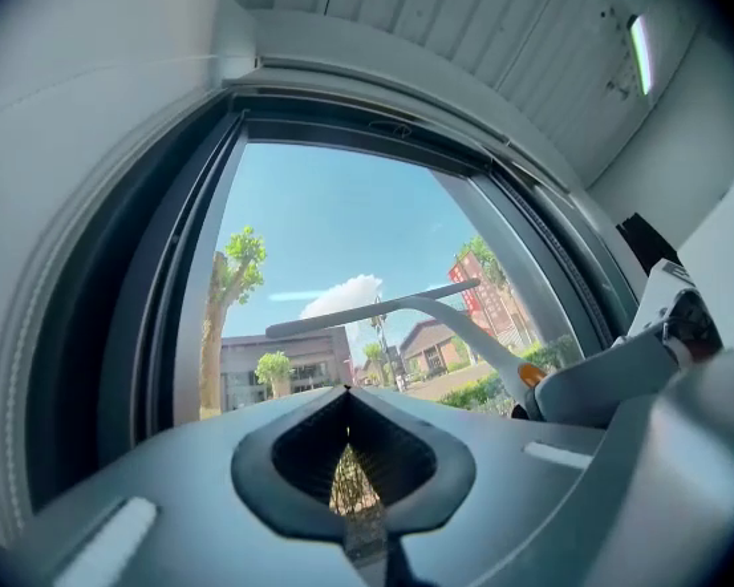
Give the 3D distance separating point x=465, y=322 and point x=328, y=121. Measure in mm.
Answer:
478
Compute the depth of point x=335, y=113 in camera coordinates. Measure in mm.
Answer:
346
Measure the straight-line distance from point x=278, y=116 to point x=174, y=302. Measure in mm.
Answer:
425
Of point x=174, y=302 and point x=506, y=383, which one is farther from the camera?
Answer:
point x=174, y=302
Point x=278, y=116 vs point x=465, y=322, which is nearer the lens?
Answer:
point x=465, y=322
